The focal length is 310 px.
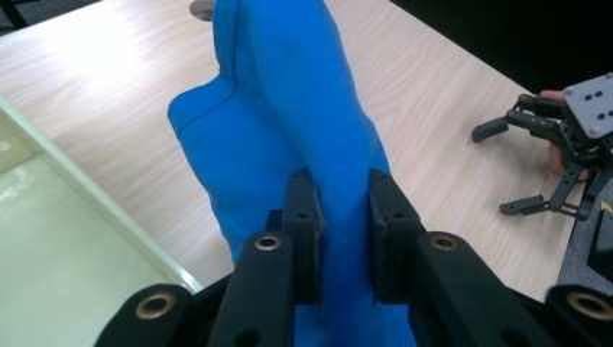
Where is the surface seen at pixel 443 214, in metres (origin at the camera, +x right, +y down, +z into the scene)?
(0.144, 0.043, 0.330)

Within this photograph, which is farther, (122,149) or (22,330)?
(122,149)

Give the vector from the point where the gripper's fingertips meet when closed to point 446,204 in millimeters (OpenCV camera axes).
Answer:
(140, 26, 224)

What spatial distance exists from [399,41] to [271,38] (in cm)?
43.0

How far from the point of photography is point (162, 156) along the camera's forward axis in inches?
11.81

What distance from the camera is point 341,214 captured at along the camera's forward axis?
0.09 metres

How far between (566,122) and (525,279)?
166 mm

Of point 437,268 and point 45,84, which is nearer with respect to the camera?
point 437,268

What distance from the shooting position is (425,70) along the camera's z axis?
442mm

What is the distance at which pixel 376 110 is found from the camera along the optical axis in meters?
0.39

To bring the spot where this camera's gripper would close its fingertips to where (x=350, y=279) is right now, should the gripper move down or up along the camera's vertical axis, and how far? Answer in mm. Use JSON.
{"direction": "down", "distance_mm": 22}

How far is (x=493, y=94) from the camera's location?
17.57 inches

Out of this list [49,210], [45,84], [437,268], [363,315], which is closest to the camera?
[437,268]

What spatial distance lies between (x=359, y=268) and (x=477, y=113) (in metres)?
0.41

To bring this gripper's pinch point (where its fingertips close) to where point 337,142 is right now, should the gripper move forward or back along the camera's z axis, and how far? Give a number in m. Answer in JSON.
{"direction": "back", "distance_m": 0.021}

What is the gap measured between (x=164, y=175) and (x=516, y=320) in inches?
11.59

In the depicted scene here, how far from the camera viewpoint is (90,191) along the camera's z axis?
190 millimetres

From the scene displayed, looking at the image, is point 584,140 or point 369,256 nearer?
point 369,256

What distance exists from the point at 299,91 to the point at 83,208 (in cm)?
25.6

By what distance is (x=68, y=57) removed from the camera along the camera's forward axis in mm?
335

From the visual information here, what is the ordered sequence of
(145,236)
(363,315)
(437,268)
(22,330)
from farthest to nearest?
(22,330), (145,236), (363,315), (437,268)

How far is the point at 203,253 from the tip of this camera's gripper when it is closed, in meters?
0.19

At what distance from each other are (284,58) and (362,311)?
75 millimetres

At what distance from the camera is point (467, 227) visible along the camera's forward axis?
0.33m

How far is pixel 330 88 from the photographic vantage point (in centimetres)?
9.3

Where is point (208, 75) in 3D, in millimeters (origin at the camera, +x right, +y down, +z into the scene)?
(-112, -112, 360)

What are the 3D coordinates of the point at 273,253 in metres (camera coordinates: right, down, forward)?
(-0.007, 0.017, 0.067)
